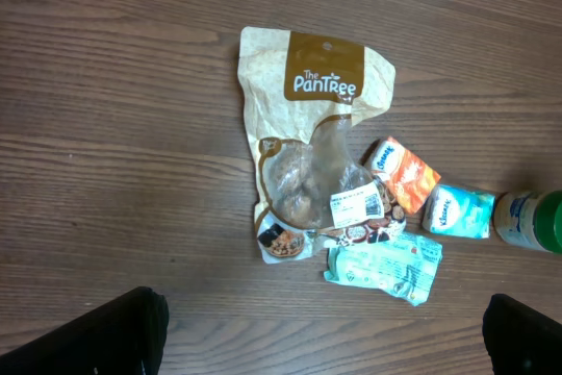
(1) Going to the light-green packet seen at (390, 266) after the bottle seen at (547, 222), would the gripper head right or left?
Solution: left
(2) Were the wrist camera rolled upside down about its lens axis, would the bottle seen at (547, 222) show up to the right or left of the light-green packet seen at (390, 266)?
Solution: left
